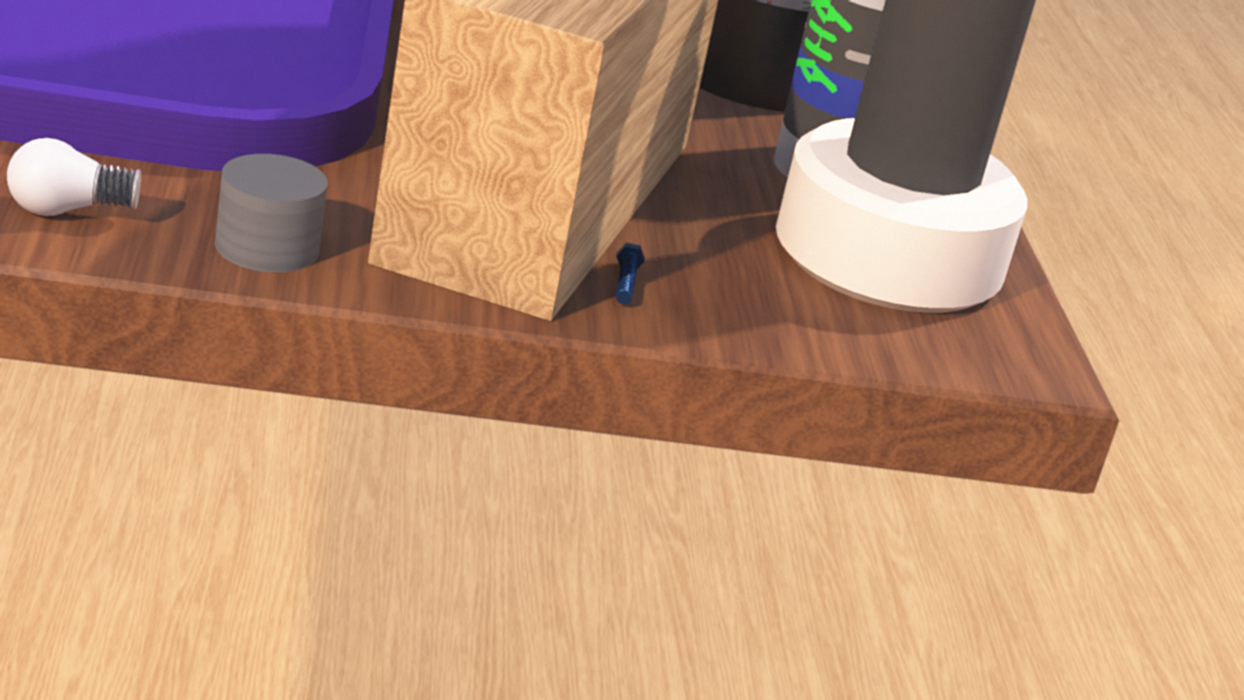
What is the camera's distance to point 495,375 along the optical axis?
596 millimetres

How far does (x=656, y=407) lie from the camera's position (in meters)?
0.604

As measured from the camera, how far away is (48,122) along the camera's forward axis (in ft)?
2.077

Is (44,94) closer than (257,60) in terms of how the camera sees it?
Yes

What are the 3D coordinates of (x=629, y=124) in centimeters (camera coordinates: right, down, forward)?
(0.2, -6.7, 62.2)

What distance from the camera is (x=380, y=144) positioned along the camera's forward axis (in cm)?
68.3

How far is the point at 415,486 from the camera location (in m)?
1.828

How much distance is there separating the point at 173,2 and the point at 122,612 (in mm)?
945

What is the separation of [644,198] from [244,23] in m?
0.168

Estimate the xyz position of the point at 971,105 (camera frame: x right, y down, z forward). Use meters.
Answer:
(0.105, -0.074, 0.629)

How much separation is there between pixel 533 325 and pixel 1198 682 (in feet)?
4.379

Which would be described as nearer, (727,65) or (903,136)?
(903,136)

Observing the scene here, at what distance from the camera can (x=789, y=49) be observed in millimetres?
760

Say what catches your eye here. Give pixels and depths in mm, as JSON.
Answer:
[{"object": "cylinder", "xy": [270, 213], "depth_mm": 585}]

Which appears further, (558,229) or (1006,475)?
(1006,475)

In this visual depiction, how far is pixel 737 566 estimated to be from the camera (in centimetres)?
181.4

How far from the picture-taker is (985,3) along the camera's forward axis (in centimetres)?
61.2

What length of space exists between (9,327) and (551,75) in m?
0.166
